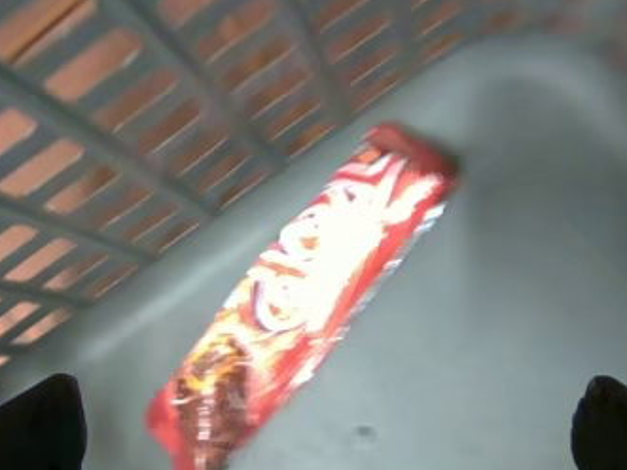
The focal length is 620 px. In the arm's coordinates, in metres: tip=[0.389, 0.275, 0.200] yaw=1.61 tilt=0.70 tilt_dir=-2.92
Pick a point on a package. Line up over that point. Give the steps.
Package: pixel (313, 277)
Going straight down, the gripper lands at: (380, 367)
Offset right in the image ≈ -0.026 m
Offset up in the image ≈ 0.037 m
Image right, in the arm's axes = (cos(yaw), sin(yaw)) = (cos(1.61), sin(1.61)) = (-0.039, 0.999)
Image up, in the arm's axes = (-sin(yaw), cos(yaw)) = (-0.999, -0.039)
Move = offset right × image right + offset up × image up = -0.026 × (-0.039, 0.999) + 0.037 × (-0.999, -0.039) = (-0.036, -0.027) m
Target = tip + move = (0.389, 0.275) + (-0.036, -0.027) = (0.353, 0.248) m
Distance to move = √((-0.036)² + (-0.027)²) = 0.045 m
Lined up to begin with (within 0.02 m)? 0.045 ≥ 0.02, so no
